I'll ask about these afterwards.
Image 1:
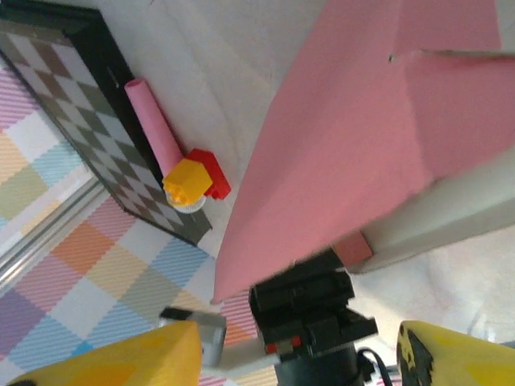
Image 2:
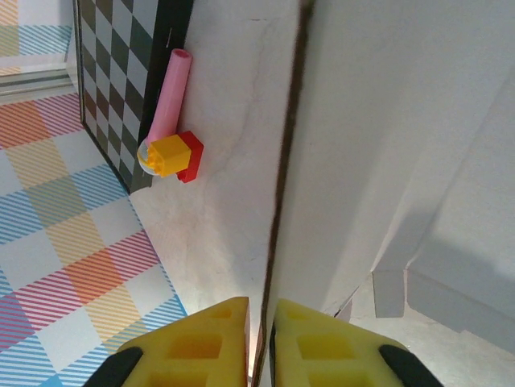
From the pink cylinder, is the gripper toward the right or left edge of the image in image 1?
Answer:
right
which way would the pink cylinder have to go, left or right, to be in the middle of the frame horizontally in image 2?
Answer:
right
